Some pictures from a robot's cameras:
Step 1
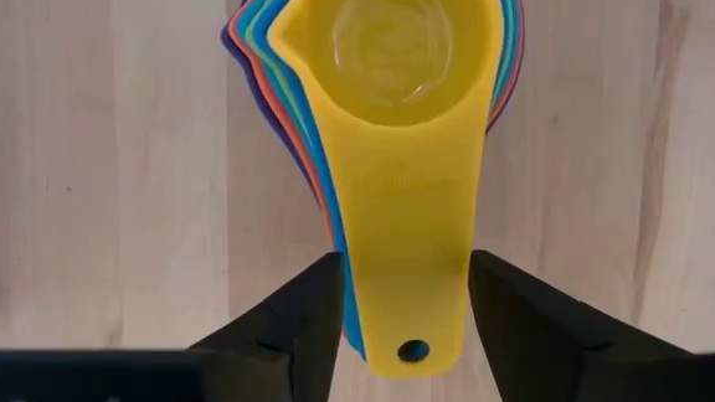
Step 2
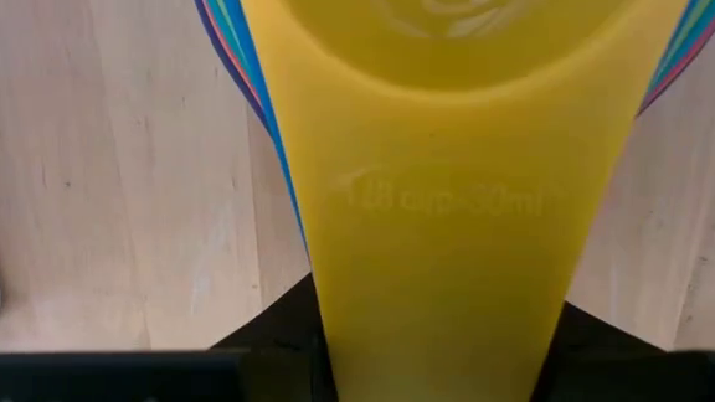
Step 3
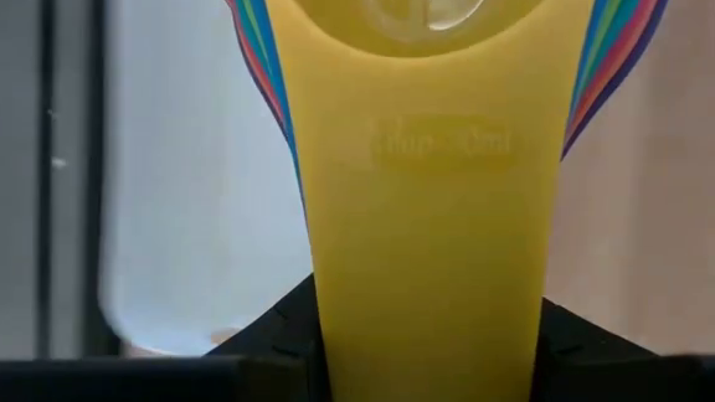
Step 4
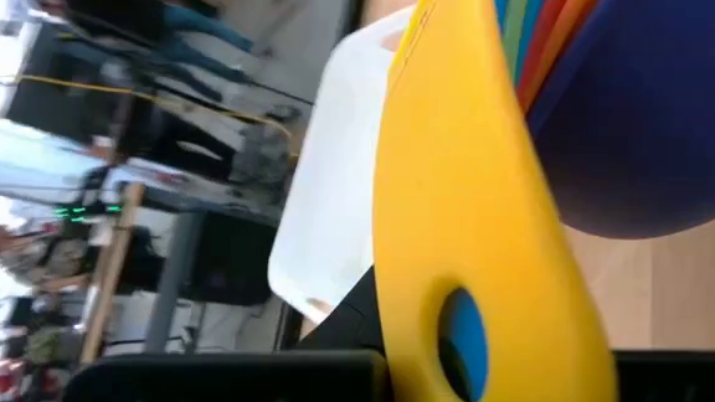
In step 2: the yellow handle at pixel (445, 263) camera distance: 57 mm.
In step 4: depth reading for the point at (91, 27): 2722 mm.
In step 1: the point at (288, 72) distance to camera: 97 mm.
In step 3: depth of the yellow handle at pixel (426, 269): 60 mm.
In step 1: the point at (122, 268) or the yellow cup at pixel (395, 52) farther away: The point at (122, 268).
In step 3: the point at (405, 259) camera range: 60 mm.
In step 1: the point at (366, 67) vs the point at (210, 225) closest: The point at (366, 67).
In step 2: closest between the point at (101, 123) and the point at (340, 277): The point at (340, 277).
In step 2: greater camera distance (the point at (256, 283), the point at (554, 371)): The point at (256, 283).
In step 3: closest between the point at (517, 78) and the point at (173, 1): The point at (517, 78).
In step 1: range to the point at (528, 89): 166 mm.
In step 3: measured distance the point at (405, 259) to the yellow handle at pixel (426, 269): 4 mm.
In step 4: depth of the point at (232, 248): 2563 mm.
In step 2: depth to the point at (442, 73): 48 mm.
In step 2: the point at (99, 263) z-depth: 141 mm.
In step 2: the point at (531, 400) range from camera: 68 mm.
